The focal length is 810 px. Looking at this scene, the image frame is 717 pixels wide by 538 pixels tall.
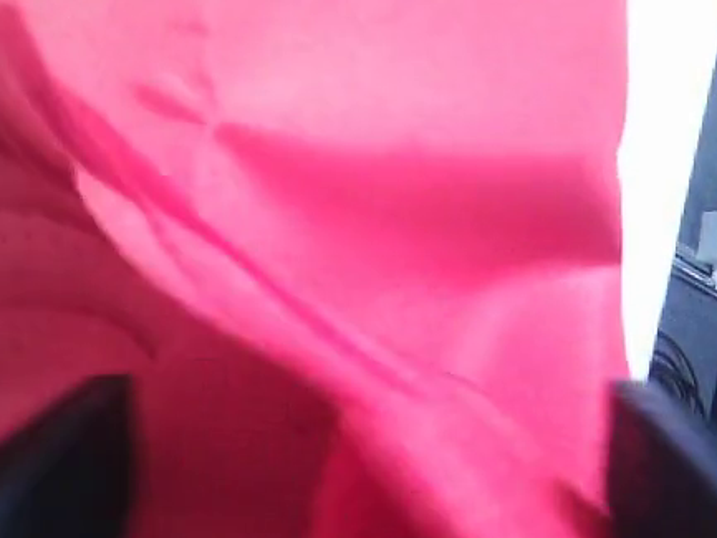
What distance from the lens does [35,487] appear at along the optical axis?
10.5 cm

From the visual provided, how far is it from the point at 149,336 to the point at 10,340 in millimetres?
21

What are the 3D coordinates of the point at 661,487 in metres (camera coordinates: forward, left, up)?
(0.105, -0.038, -0.027)

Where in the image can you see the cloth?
(388,106)

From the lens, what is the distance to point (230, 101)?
0.17 meters

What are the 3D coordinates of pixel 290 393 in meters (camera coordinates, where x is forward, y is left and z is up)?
(0.140, 0.011, -0.021)

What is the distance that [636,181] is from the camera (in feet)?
0.78

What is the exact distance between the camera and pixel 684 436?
0.10 metres

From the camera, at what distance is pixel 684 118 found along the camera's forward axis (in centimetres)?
24.9

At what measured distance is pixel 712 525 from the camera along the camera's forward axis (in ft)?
0.33

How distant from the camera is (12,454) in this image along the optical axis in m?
0.10

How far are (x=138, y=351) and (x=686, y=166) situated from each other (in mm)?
184

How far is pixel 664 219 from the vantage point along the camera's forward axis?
0.797 feet
